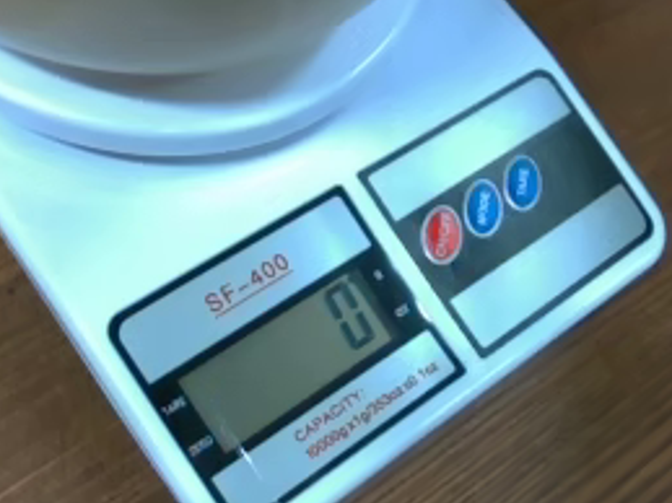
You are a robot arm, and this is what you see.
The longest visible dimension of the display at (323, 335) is 4.9 centimetres.
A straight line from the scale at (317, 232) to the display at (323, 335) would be 2.6 centimetres long.
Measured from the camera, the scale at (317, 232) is 20.5 centimetres away.
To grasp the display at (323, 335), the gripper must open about 1.9 centimetres.
